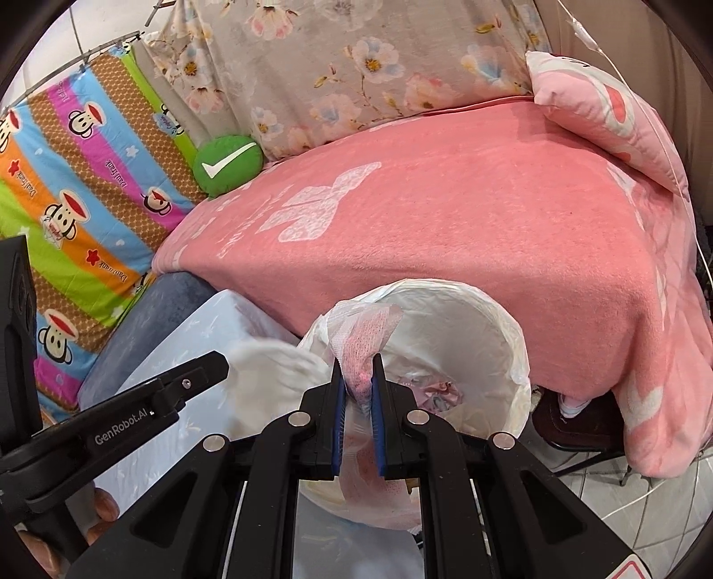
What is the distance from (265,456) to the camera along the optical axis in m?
0.061

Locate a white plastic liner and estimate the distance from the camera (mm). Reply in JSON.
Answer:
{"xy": [463, 321], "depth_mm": 300}

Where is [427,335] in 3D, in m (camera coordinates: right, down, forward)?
(0.092, 0.048, 0.362)

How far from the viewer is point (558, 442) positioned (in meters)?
0.352

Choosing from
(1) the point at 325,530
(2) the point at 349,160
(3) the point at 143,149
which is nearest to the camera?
(1) the point at 325,530

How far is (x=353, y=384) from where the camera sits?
11.7 centimetres

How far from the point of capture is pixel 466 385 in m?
0.389

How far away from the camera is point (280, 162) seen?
3.705 ft

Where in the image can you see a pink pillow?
(601, 111)

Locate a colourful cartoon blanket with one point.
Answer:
(75,187)

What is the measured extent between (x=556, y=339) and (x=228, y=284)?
2.254 ft

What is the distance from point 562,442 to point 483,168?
50.0 cm

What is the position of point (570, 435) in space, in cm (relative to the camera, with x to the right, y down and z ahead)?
(37.3, 23.9, 33.4)

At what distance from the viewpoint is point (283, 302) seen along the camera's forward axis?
53.6 cm

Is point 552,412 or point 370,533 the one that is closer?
point 370,533

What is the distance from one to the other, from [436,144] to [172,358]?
70.8 centimetres

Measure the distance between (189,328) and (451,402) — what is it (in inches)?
20.71

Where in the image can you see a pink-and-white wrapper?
(363,334)

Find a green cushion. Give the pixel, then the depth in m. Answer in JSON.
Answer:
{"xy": [227, 164], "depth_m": 1.066}

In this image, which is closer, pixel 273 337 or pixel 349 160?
pixel 273 337

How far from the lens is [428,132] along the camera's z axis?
58.3cm

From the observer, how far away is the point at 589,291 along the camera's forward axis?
204mm
